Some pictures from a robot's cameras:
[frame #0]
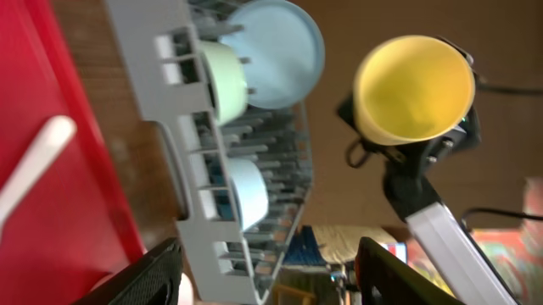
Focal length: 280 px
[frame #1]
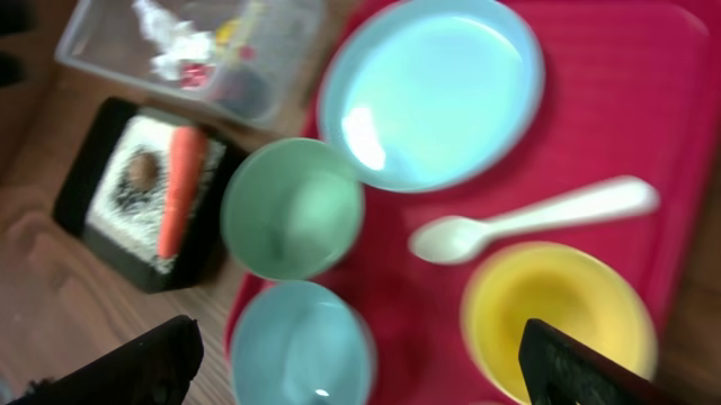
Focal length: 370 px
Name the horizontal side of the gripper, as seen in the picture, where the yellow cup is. right
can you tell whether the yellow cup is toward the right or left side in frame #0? right
